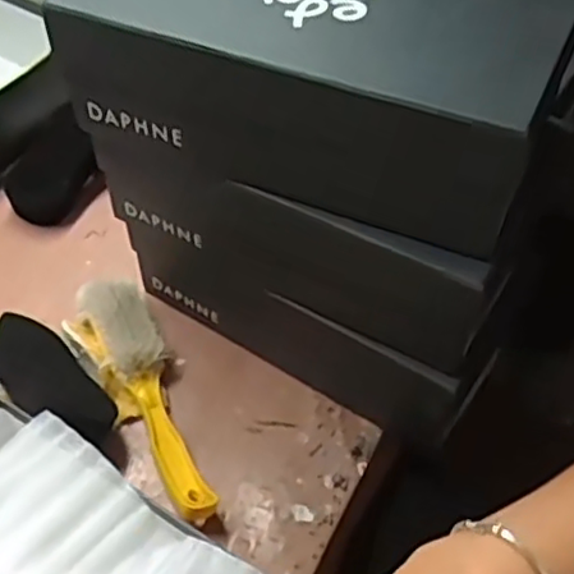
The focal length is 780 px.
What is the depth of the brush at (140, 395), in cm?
60.7
